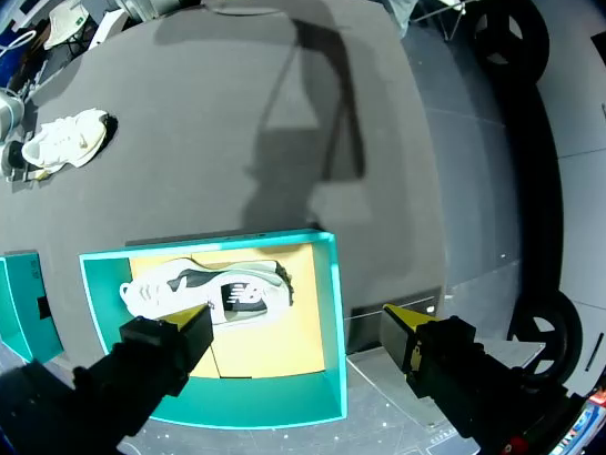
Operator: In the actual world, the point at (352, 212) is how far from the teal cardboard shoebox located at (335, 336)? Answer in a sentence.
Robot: Between the point at (352, 212) and the teal cardboard shoebox located at (335, 336), the distance is 21.7 cm.
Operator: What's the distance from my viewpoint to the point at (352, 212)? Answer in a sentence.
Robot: From the viewpoint of this photo, the point at (352, 212) is 41.1 cm away.
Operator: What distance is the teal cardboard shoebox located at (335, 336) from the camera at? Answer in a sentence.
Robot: The teal cardboard shoebox located at (335, 336) has a depth from the camera of 28.8 cm.
